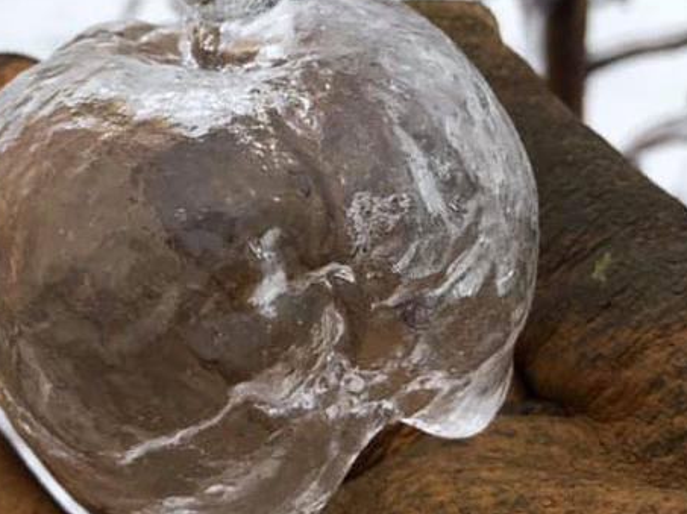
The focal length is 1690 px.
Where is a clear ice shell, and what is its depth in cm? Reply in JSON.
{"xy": [241, 246], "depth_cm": 20.8}
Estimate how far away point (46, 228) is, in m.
0.209
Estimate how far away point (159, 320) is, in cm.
20.7
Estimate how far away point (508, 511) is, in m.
0.214
